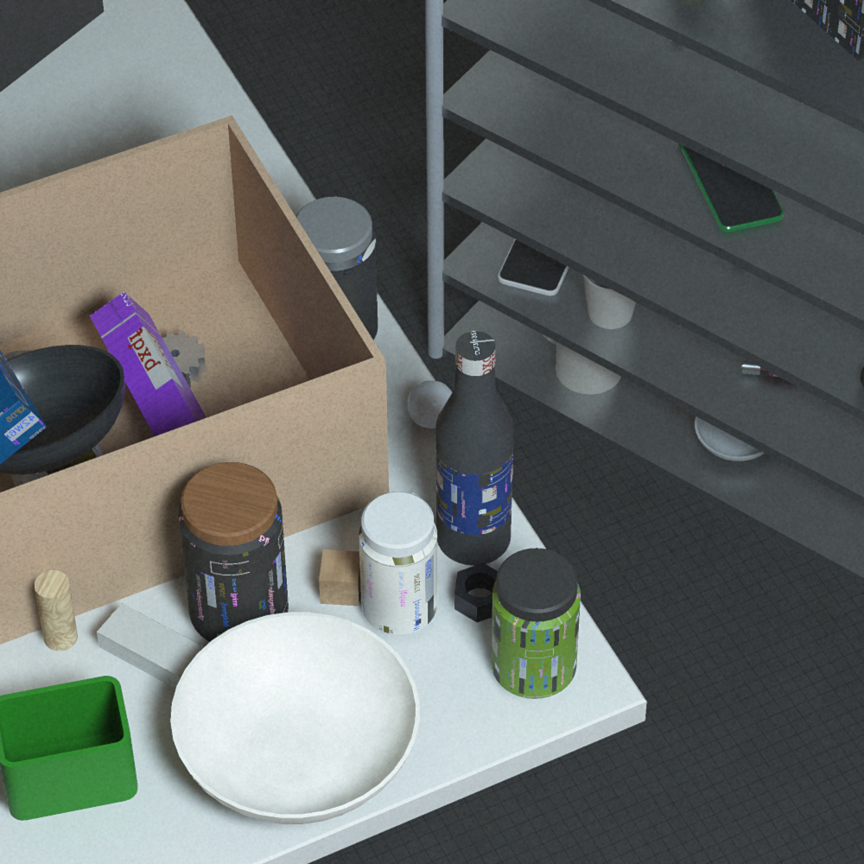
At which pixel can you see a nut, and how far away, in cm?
[473, 581], 239.4 cm

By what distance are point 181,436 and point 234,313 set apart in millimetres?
321

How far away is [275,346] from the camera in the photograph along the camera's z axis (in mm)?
2564

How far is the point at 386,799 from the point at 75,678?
26.7cm

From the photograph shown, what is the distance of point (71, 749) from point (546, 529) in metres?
1.376

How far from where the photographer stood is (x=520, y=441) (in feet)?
12.130

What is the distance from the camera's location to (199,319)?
2.585 meters

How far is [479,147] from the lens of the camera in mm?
3609

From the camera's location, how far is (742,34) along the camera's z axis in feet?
10.246

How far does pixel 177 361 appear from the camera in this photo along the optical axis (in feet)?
8.297

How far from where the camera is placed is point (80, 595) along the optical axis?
2.371m

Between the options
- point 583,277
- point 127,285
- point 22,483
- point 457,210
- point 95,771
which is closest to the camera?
point 95,771

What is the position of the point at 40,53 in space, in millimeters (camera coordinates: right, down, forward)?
(-346, -334, 2670)

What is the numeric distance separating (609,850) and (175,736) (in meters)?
1.163

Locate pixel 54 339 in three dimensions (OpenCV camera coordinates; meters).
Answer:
(-0.320, -0.078, 2.570)

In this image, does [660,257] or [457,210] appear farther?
[457,210]

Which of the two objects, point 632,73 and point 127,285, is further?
point 632,73

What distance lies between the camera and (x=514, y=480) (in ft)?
11.999
